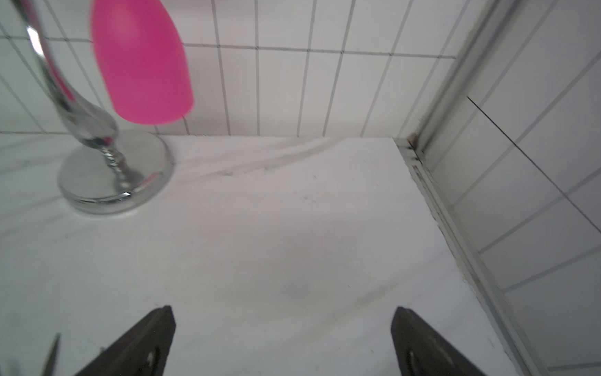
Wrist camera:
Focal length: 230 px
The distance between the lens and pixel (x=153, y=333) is 0.077 meters.
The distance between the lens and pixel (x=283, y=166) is 0.387 meters.
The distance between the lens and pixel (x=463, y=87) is 0.409 meters.
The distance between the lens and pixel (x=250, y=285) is 0.261 meters.
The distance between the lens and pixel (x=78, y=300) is 0.228 meters.
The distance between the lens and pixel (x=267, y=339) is 0.229 meters.
